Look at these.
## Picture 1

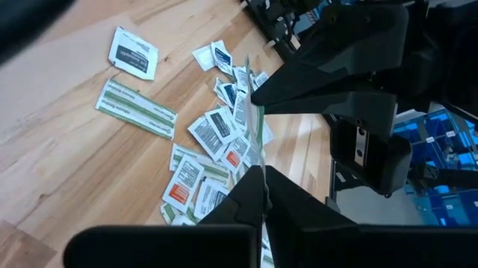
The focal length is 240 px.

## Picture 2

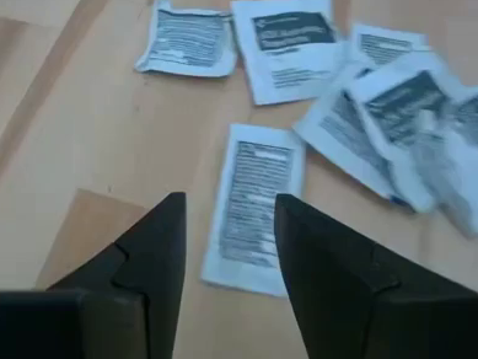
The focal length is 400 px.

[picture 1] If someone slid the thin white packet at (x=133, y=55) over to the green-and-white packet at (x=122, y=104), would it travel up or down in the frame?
Down.
